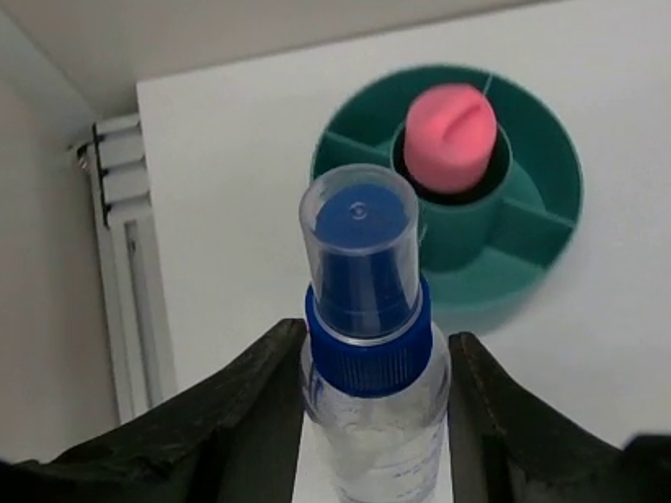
Which of these is closer to the viewer: pixel (301, 235) or pixel (444, 413)? -> Pixel (444, 413).
How far away does pixel (314, 7) sit from the point where this was shot? -> 46.4cm.
Does pixel (69, 59) appear deeper in the image than pixel (528, 484)? -> Yes.
What's the distance from my viewpoint to pixel (391, 258)? -> 10.2cm.
